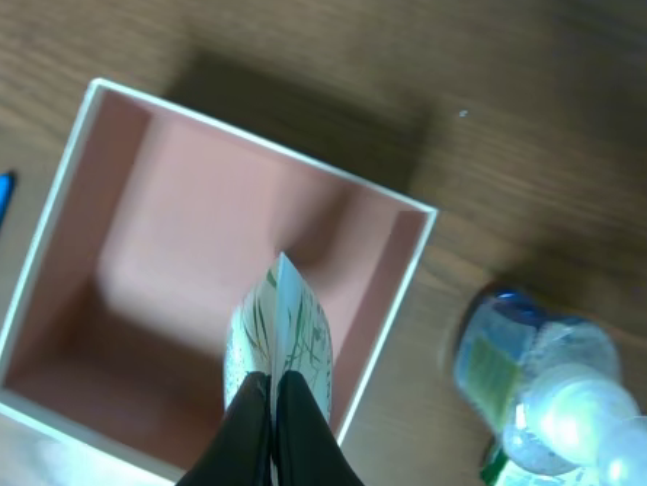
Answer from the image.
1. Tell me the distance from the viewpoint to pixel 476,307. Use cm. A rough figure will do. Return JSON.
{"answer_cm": 34}
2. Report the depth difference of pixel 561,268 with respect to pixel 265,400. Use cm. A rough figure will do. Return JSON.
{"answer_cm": 26}
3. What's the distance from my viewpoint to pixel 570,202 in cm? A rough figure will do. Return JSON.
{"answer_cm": 34}
